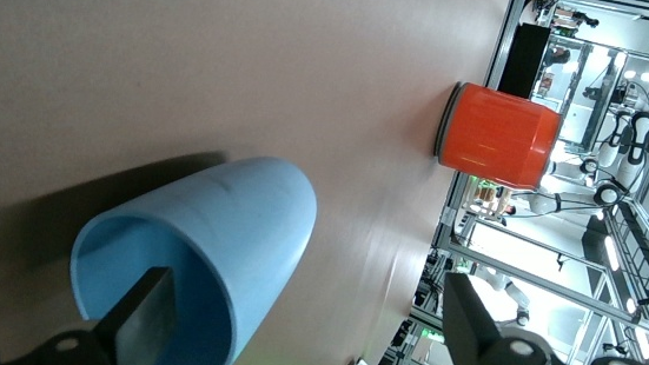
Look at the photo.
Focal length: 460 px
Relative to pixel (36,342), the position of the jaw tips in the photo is higher.
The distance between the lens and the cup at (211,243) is 16.8 cm.
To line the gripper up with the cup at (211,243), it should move 3.6 cm left and 1.8 cm up.
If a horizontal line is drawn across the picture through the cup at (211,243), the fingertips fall below it.
